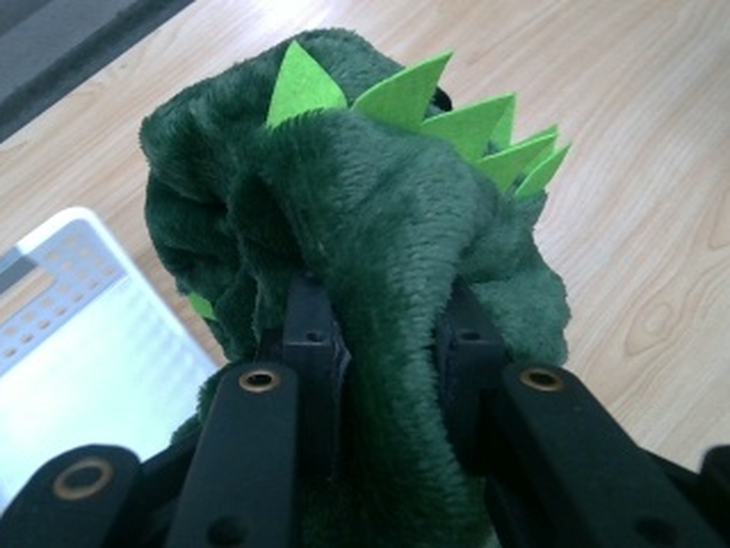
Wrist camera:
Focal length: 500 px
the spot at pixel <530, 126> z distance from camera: 15.3 in
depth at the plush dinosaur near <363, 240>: 3.1 in
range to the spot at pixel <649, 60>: 16.1 in
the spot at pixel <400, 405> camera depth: 2.7 in
